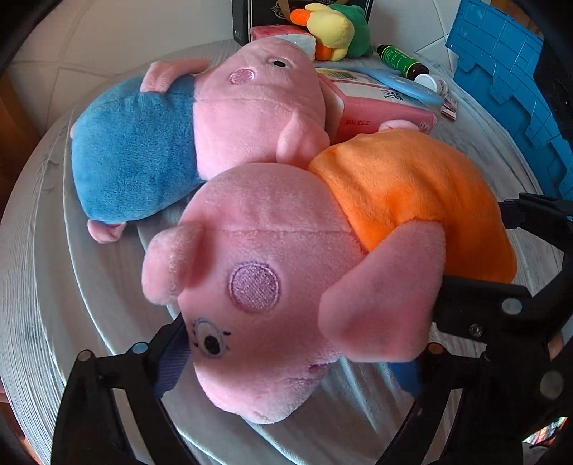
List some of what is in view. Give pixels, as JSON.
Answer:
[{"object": "blue crate", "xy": [516, 89]}, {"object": "orange dress", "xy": [400, 186]}]

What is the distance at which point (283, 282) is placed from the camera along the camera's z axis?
0.085 meters

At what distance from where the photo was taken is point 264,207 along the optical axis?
84 millimetres

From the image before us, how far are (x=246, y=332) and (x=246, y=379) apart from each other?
24 mm

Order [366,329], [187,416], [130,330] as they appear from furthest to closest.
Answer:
[130,330], [187,416], [366,329]

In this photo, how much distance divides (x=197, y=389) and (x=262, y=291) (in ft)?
0.328

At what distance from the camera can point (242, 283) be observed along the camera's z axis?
0.284 ft

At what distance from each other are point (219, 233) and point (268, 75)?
0.088 meters

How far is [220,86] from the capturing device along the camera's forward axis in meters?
0.094

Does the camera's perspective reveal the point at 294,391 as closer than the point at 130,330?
Yes

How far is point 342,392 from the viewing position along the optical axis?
0.409ft

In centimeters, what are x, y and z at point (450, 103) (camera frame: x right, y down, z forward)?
(30.3, -25.3, 25.6)

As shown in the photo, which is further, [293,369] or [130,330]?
[130,330]

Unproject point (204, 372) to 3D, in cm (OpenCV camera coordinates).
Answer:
(-4.1, 6.6, 9.2)

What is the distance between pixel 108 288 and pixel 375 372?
0.222 metres

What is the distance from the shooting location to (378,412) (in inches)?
4.59

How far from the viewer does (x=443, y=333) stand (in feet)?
0.467

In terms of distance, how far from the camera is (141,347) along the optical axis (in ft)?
0.254
